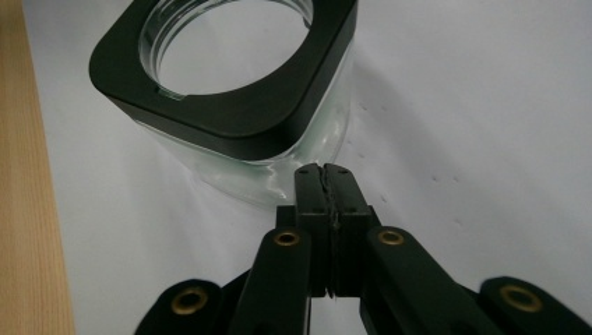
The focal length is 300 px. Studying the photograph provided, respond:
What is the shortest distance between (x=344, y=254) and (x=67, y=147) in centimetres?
19.1

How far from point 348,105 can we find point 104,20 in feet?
0.65

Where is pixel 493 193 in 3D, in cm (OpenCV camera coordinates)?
(9.7, 1.3, 14.8)

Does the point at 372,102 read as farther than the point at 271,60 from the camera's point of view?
No

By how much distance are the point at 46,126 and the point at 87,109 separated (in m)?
0.03

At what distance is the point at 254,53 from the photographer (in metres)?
0.20

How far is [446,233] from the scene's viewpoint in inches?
5.63

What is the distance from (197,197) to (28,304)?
0.10m

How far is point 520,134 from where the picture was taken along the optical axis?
15.8 cm

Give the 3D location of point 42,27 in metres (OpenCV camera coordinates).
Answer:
(-0.193, -0.107, 0.230)

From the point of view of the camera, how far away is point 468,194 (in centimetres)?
14.9

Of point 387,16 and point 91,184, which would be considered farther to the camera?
point 387,16

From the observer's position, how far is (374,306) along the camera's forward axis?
0.221 ft

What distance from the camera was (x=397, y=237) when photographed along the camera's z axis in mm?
71

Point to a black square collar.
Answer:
(231, 110)

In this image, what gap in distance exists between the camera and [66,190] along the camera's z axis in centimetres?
17.4

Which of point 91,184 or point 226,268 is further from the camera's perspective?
point 91,184

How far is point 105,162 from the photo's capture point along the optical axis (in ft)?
0.59
